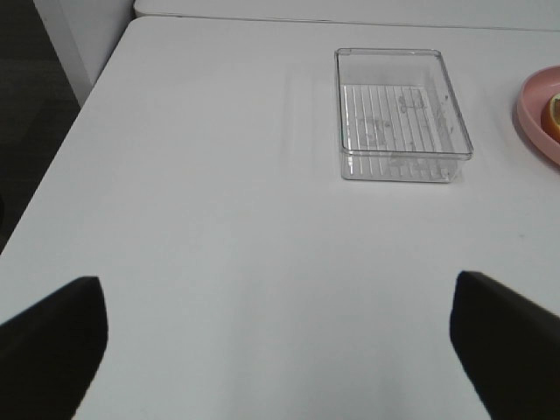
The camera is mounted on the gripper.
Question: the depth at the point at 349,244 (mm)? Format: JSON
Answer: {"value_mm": 420}

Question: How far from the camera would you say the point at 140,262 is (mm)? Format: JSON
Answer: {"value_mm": 404}

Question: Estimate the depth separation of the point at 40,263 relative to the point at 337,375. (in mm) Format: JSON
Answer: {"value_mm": 63}

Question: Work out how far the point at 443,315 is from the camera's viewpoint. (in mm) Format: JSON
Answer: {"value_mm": 374}

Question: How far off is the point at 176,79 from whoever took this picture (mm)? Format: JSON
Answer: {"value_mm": 590}

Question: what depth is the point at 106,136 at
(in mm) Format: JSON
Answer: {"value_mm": 515}

